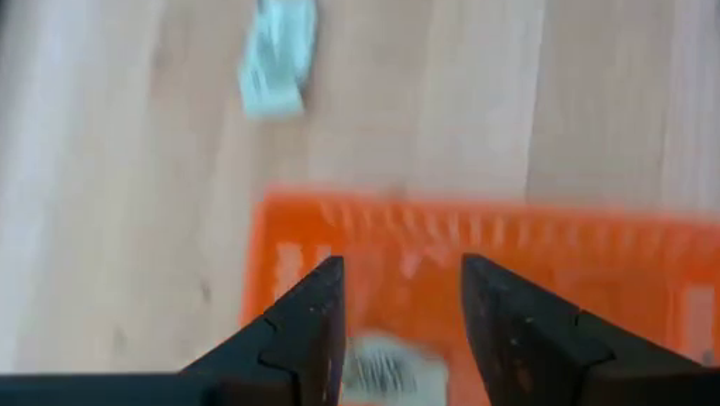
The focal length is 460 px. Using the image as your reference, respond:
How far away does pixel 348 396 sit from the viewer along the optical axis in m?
0.18

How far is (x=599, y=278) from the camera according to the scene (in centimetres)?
15.8

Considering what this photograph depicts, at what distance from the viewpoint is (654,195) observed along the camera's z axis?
6.57 inches

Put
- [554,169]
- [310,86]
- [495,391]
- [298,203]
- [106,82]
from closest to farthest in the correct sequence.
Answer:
[495,391]
[298,203]
[554,169]
[310,86]
[106,82]

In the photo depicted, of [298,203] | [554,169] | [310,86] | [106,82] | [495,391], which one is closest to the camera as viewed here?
[495,391]

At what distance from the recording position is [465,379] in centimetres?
17.4

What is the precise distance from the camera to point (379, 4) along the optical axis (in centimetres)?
20.3

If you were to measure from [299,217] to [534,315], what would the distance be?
0.09 m

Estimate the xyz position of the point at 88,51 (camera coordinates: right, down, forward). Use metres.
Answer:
(-0.148, -0.082, 0.243)

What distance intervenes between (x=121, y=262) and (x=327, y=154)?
117mm

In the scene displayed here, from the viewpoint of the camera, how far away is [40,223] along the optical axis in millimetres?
239

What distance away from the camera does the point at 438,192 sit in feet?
0.61

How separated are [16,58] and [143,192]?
0.403ft

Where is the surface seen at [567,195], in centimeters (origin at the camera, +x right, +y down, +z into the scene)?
(7.9, -0.3, 17.4)

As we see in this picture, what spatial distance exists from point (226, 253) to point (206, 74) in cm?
8.9

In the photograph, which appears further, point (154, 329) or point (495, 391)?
point (154, 329)

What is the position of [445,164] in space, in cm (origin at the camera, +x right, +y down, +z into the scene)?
(3.5, -1.6, 18.7)

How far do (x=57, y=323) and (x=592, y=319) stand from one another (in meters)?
0.25

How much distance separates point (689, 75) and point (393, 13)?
119 mm

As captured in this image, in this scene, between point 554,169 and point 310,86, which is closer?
point 554,169

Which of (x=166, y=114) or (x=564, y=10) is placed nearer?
(x=564, y=10)

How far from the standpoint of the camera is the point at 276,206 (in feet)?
0.47

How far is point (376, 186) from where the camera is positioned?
0.636 feet
